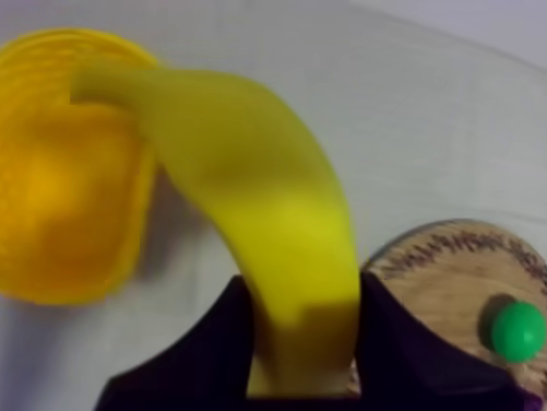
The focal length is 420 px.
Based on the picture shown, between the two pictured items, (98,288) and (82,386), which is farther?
(82,386)

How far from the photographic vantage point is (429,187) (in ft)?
1.505

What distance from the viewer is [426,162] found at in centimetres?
46.2

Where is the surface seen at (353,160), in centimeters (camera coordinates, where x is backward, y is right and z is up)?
(-45.4, 8.7, 4.9)

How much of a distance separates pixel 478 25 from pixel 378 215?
27.1 centimetres

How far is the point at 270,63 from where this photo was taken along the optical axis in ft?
1.497

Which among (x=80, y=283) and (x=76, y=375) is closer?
(x=80, y=283)

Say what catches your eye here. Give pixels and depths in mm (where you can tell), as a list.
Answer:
- yellow basket (40, 186): 405 mm
- round wooden board (454, 273): 440 mm
- yellow banana (258, 186)

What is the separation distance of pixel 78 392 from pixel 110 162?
253 millimetres

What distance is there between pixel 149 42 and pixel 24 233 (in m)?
0.251

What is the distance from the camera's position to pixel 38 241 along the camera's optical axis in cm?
39.5

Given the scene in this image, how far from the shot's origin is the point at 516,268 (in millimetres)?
445

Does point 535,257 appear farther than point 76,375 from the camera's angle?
Yes

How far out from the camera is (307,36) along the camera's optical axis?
18.25 inches

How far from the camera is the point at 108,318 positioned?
409 millimetres

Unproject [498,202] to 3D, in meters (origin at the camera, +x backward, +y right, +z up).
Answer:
(-0.465, 0.275, 0.004)

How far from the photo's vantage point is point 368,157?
45.6 cm

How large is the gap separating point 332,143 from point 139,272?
0.247m
